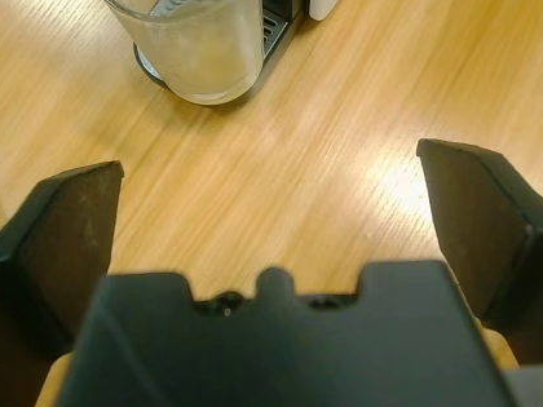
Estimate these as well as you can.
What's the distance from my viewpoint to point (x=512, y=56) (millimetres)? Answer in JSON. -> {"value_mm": 254}
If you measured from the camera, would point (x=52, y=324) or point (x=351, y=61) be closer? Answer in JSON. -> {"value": "point (x=52, y=324)"}
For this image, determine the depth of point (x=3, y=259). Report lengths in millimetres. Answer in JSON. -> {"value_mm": 70}
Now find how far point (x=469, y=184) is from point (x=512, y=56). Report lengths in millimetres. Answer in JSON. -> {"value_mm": 219}
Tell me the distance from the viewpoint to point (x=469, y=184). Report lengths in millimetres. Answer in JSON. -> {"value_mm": 92}
